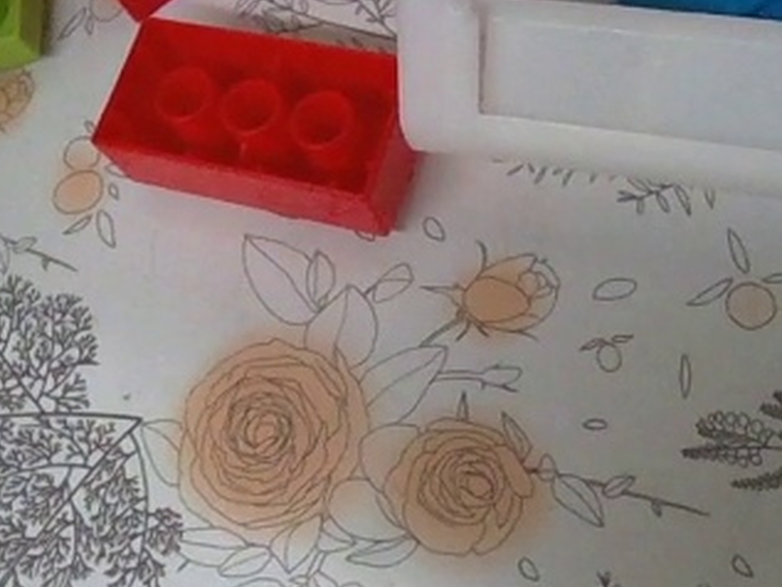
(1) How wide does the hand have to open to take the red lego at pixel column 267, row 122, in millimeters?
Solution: I'd estimate 35 mm.
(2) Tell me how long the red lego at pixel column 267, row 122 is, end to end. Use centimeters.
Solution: That's around 6.5 cm.
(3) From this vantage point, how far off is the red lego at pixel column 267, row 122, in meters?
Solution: It's about 0.196 m away.
